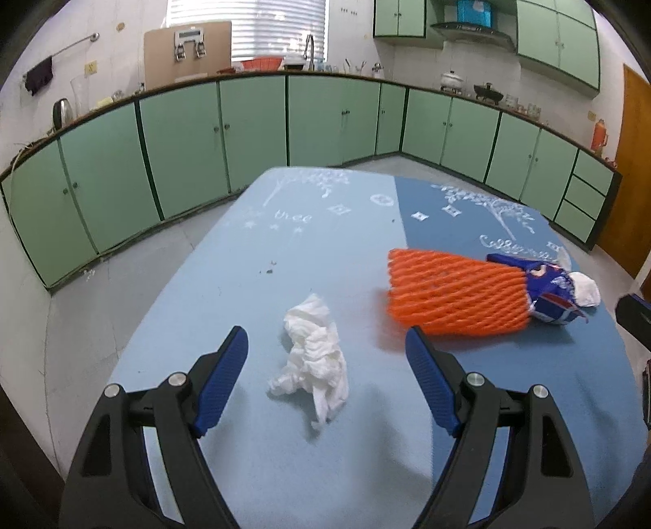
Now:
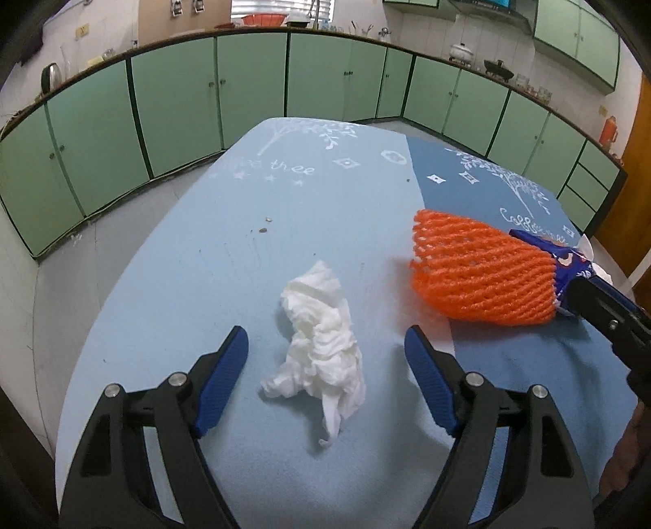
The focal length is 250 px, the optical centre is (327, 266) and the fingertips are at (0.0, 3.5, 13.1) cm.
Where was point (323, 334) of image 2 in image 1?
[312, 343]
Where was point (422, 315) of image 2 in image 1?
[397, 333]
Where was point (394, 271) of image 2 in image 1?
[376, 299]
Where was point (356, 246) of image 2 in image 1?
[344, 282]
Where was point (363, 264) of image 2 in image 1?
[350, 296]
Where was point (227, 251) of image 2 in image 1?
[240, 289]
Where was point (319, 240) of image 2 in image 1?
[313, 278]
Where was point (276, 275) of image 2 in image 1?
[279, 306]
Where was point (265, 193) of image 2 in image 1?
[270, 240]
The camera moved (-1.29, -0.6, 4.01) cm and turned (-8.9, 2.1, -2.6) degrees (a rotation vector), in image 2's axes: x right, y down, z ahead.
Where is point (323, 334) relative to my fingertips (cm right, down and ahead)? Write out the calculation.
Match in image 1: (312, 343)
Lens distortion: too large to triangulate
Depth by eye: about 9.2 cm
Right of the camera = (x - centre x) * depth / focal length = (323 - 327) * 9.2 / 250 = -0.1 cm
Down from the camera = (y - centre y) * depth / focal length = (334 - 266) * 9.2 / 250 = 2.5 cm
From the fingertips = (right, down, depth) - fingertips = (-0.1, 2.5, 9.2) - (0.0, 3.5, 13.1) = (-0.1, -1.0, -3.9) cm
If I closed now, would that point be between the fingertips? no
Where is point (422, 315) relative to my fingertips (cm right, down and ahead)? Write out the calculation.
Match in image 1: (397, 333)
Lens distortion: small
With the camera's turn undone = (397, 333) rotated by (8.9, -2.1, 2.6) degrees = (383, 295)
Parallax in x = 383 - 422 = -39 px
Pixels from centre = 383 - 327 = 56 px
Depth = (focal length * move right - pixels from centre * move ahead) / parallax = (250 * (-1.29) - 56 * 4.01) / (-39) = (-322.5 - 224.56) / (-39) = -547.06 / (-39) = 14.0 cm
Right of the camera: about 5.7 cm
Down from the camera: about 3.0 cm
From the fingertips = (right, down, depth) - fingertips = (5.7, 3.0, 14.0) - (0.0, 3.5, 13.1) = (5.7, -0.5, 0.9) cm
If I closed now, would that point be between the fingertips? no
